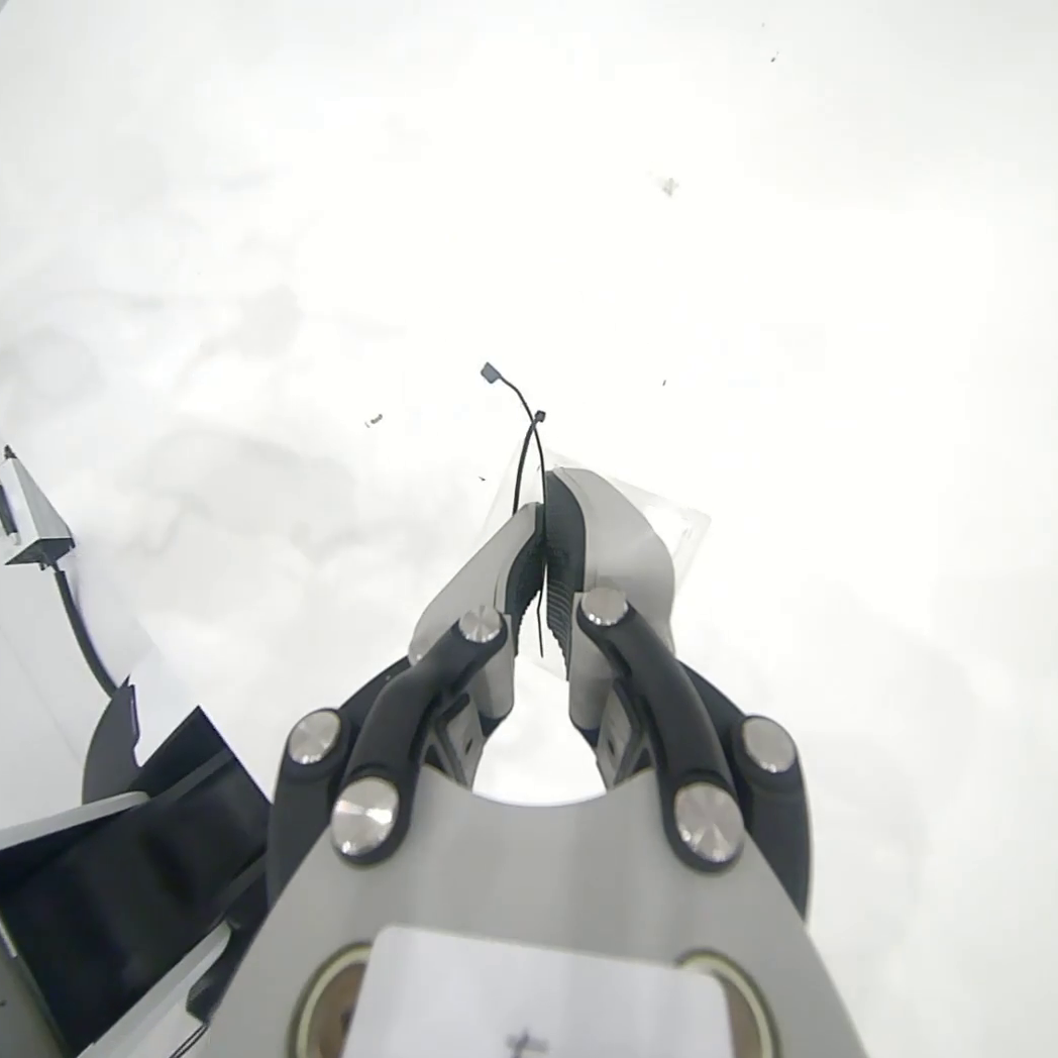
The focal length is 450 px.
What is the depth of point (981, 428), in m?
0.205
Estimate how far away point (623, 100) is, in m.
0.249
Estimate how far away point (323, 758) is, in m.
0.070
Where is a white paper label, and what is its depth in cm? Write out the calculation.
Position in the image: (463, 1000)
Edges: (360, 996), (724, 996)
Apparent size = 724 - 360 = 364 px
Actual size: about 3.7 cm
Distance = focal length * actual size / apparent size = 450 * 3.7 / 364 = 4.6 cm
